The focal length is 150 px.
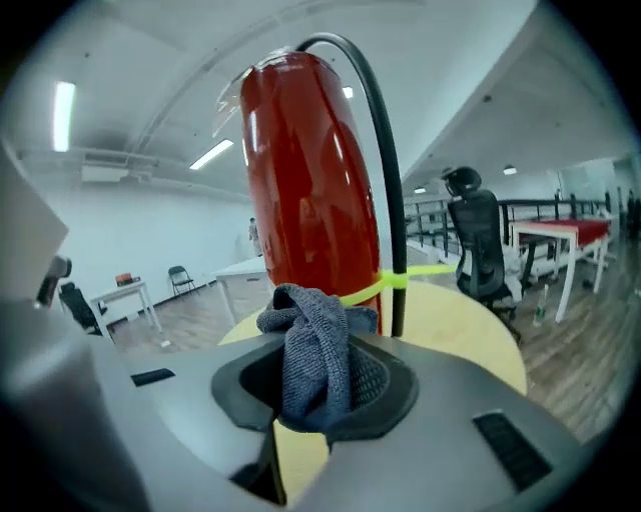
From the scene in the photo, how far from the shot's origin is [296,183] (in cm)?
11.8

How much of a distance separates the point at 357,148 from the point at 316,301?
0.15 metres

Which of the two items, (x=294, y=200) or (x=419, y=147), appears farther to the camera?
(x=419, y=147)

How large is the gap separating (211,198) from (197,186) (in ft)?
2.69

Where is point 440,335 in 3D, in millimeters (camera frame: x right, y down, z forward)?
(228, 153, 219)

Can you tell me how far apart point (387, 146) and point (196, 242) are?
493.1 cm

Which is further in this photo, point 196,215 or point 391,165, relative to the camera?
point 196,215

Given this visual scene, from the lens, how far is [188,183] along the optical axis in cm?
303.4

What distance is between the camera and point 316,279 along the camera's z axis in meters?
0.13

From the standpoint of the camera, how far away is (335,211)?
12.2 centimetres

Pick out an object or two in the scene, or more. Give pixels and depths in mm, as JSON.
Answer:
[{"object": "grey cloth", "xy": [311, 339], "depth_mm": 71}]

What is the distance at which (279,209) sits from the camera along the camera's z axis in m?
0.13

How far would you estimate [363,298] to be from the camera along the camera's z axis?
134mm

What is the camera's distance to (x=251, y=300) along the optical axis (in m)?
2.42

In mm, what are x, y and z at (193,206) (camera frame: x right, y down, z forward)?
(-3568, -1370, 3536)

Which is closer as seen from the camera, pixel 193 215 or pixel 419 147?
pixel 419 147

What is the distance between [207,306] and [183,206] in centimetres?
296.0

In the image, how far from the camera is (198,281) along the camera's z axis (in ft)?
11.59
